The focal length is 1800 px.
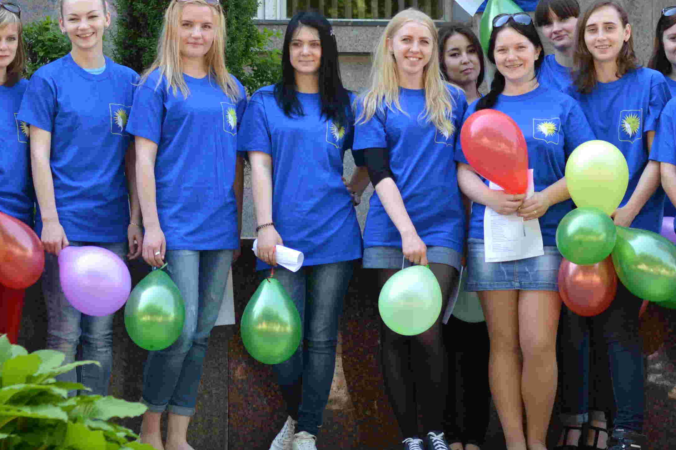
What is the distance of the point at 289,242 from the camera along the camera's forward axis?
824 cm

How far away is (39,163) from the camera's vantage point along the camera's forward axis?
26.1 feet

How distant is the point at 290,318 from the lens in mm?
7946

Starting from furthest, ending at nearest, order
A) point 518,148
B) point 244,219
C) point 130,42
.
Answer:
point 244,219, point 130,42, point 518,148

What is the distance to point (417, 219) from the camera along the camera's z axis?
326 inches

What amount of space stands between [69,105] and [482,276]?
2016mm

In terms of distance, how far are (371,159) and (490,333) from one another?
3.18 ft

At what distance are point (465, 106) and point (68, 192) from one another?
6.22ft

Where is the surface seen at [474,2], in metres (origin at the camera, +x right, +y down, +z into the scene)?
(0.69, -1.12, 9.03)

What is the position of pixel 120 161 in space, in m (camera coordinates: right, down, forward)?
(-0.98, -0.29, 8.16)

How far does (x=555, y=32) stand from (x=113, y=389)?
8.94 feet

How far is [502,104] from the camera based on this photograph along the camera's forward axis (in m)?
8.29

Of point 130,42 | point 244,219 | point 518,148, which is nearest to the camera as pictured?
point 518,148

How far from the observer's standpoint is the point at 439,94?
8.36 m

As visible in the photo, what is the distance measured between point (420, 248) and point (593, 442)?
1.30 meters

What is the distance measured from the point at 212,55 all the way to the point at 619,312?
7.24 feet

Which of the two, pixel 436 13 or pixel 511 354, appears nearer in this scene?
pixel 511 354

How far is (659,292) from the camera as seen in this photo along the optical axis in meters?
7.92

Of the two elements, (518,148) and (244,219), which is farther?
(244,219)

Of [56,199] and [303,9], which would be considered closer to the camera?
[56,199]

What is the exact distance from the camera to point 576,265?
312 inches

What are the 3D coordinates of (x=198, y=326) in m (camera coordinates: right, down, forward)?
(-0.63, 0.46, 8.20)

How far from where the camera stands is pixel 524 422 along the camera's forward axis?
846cm
